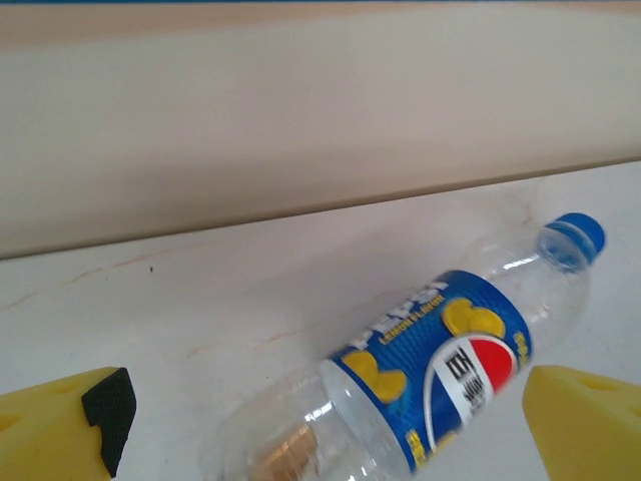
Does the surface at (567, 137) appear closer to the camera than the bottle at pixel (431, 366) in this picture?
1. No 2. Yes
1
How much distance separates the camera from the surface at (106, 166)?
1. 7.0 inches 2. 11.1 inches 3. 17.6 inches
1
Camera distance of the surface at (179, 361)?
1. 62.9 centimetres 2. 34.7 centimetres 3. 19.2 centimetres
3
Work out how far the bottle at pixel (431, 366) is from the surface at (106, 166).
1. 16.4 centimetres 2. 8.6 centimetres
1
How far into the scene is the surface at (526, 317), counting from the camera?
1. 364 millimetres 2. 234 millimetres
2
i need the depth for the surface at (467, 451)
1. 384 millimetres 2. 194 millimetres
2
